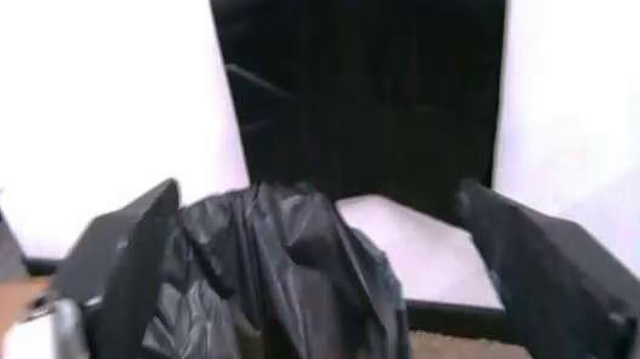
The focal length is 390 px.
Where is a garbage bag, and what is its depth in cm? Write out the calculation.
Location: (359, 10)
Opposite edges: (220, 43), (499, 63)
Size in pixels = √((499 − 220)² + (63 − 43)²) = 280 px
Actual size ≈ 29.6 cm
Distance from the camera = focal length × actual size ÷ size in pixels = 390 × 29.6 ÷ 280 = 41.2 cm
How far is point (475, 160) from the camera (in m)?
0.434
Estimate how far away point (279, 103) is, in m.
0.479
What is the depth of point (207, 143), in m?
0.590
